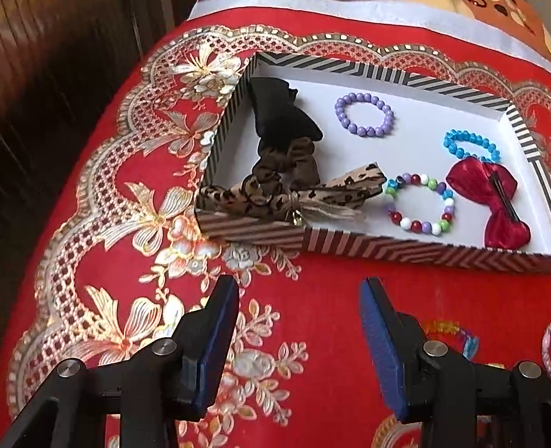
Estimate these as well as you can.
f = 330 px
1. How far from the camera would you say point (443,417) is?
5.4 centimeters.
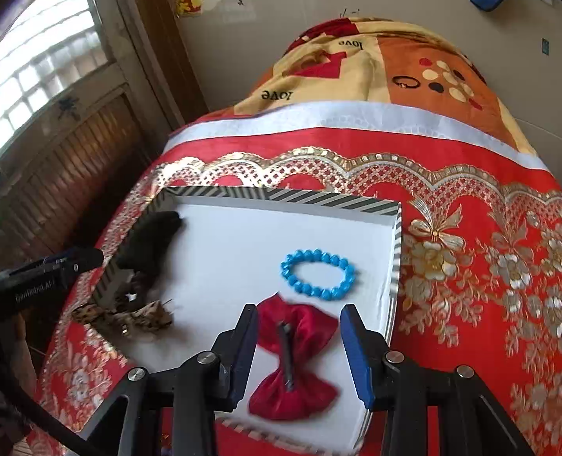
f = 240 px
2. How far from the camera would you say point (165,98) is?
59.1 centimeters.
